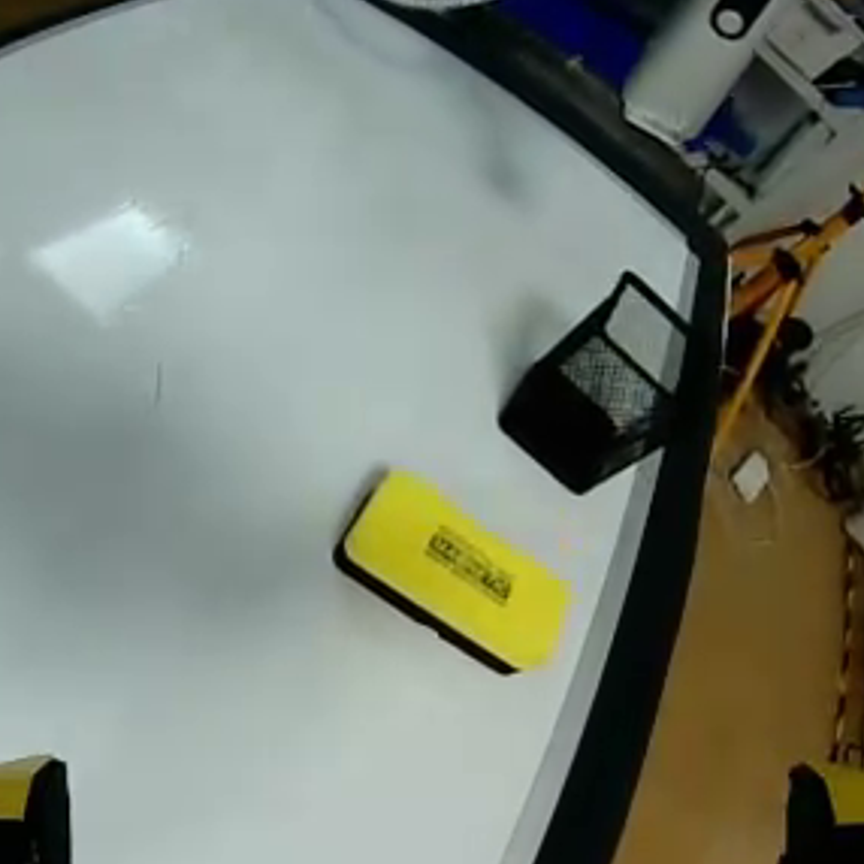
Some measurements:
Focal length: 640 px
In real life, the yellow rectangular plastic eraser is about 0.112 meters long.
